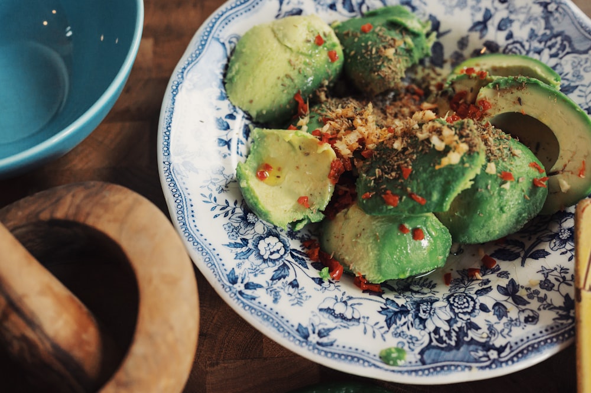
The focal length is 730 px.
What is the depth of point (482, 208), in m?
0.43
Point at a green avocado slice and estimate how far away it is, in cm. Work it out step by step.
Position in the image: (421, 168)
Endpoints: (357, 200), (480, 139)
Size in pixels = √((480 - 357)² + (200 - 139)²) = 137 px
True size ≈ 7.7 cm
Depth = focal length × true size / size in pixels = 730 × 7.7 / 137 = 41.0 cm
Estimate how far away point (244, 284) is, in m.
0.42
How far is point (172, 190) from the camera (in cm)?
43.6
